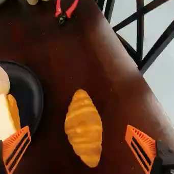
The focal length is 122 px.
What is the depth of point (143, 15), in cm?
50.4
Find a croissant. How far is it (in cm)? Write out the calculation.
Pixel: (83, 127)
Edges: (83, 90), (83, 162)
Apparent span = 162 − 90 = 72 px
Actual span ≈ 13.3 cm
Distance = focal length × actual span / apparent span = 122 × 13.3 / 72 = 22.5 cm
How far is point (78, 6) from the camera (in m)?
0.400
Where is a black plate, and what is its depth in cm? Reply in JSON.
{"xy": [30, 91], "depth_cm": 28.1}
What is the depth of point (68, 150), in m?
0.235
